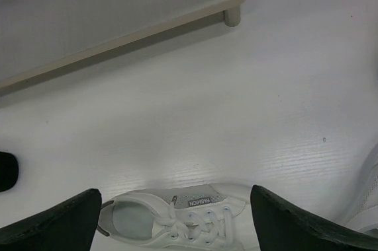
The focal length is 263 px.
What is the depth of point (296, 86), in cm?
35.2
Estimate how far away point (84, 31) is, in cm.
37.6
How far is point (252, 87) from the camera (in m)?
0.37
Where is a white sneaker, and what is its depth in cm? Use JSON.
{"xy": [182, 221], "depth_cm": 28.6}
